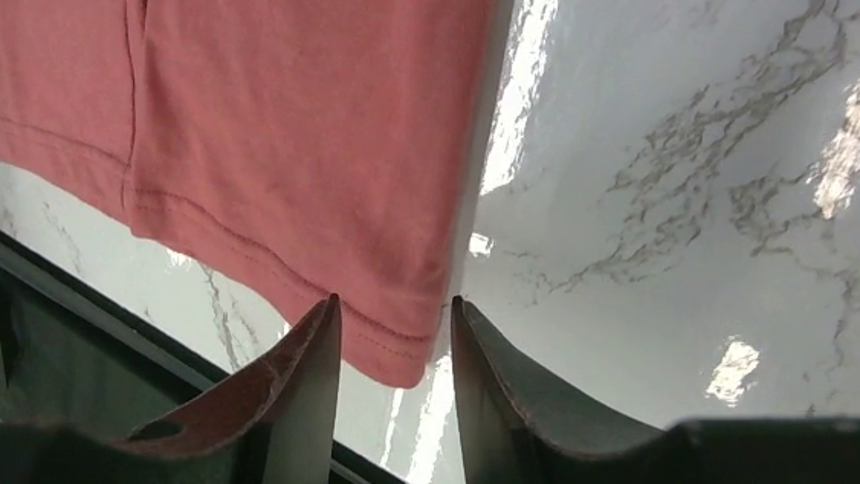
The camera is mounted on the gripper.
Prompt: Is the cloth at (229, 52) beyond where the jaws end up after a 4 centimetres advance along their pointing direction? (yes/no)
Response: Yes.

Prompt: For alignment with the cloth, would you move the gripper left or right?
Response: left

